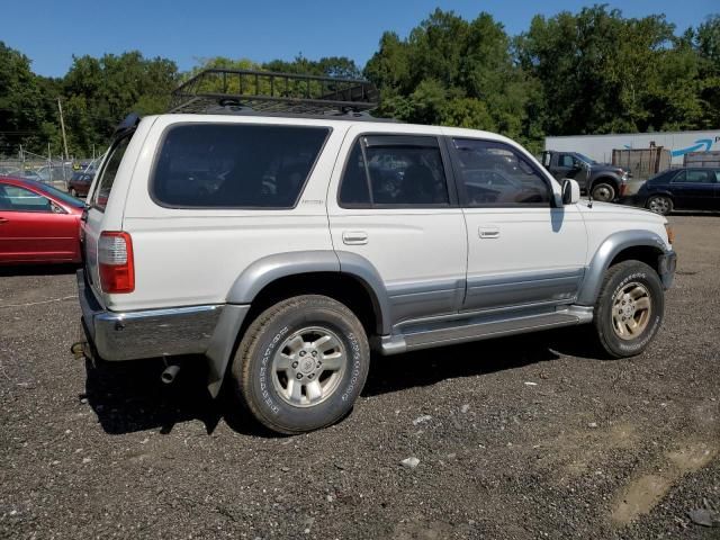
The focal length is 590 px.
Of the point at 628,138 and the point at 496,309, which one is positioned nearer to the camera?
the point at 496,309

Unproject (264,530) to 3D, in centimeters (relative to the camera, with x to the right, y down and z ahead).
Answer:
(-43, 119, 270)

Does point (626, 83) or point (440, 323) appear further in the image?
point (626, 83)

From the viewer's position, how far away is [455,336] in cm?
401

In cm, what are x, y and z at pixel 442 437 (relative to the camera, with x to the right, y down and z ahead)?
(50, 101, 358)

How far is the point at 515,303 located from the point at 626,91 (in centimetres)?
5780

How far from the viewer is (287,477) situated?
10.3 ft

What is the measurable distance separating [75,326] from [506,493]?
4.57 metres

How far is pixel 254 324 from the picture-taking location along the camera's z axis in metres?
3.37

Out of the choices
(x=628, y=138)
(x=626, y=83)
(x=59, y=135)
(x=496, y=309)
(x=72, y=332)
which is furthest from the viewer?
(x=59, y=135)

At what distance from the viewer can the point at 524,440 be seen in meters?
3.54

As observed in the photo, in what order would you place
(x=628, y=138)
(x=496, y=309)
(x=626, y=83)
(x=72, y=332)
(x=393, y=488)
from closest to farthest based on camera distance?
1. (x=393, y=488)
2. (x=496, y=309)
3. (x=72, y=332)
4. (x=628, y=138)
5. (x=626, y=83)

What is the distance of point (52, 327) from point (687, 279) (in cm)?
801

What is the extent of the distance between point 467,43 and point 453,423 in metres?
63.3

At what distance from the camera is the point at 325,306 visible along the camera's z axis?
11.6ft

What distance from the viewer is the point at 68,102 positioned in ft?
255

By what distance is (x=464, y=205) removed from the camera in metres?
4.07

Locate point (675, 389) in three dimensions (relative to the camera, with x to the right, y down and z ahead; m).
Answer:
(2.27, 0.86, 4.25)

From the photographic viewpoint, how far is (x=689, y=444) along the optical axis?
3.44 m

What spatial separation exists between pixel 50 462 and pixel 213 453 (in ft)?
2.88

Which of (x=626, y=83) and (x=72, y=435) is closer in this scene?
(x=72, y=435)

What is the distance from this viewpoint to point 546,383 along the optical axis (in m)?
4.43

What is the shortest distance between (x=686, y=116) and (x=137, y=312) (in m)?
59.7
